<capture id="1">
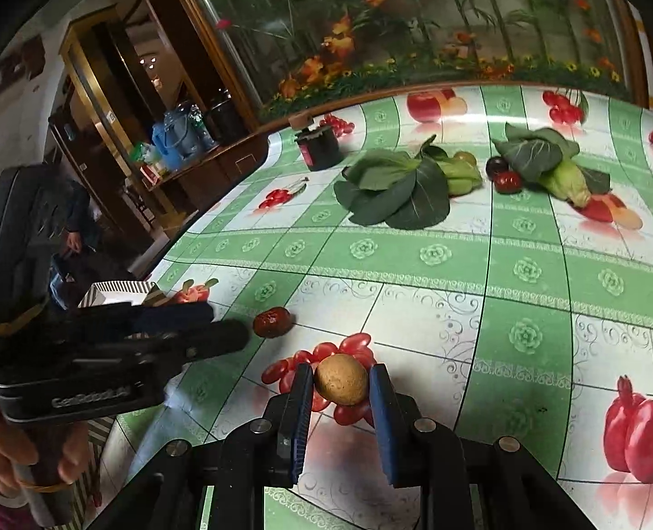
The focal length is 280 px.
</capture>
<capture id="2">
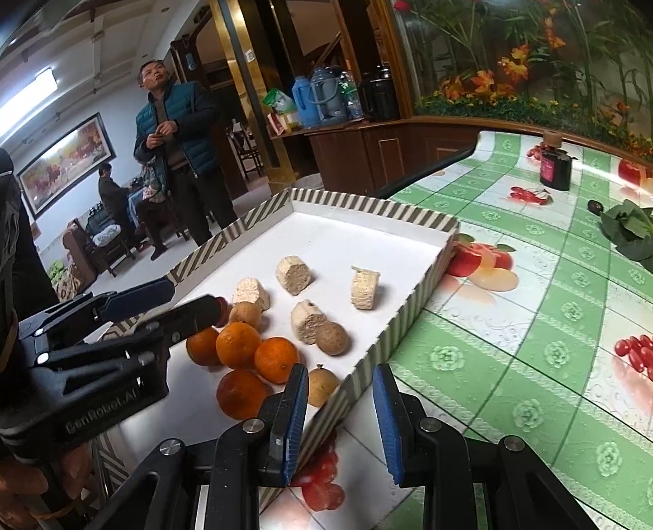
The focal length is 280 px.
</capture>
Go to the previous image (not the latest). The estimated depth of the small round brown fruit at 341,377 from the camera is 110 mm.
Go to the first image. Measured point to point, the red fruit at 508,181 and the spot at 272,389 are 255 mm apart.
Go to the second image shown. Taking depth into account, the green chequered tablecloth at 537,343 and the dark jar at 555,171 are 329 mm apart.
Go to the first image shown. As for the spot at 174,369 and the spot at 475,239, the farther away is the spot at 475,239.
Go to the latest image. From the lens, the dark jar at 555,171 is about 303 mm away.
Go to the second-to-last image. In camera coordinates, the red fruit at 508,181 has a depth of 205 mm.
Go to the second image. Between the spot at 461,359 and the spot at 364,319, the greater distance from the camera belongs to the spot at 364,319.
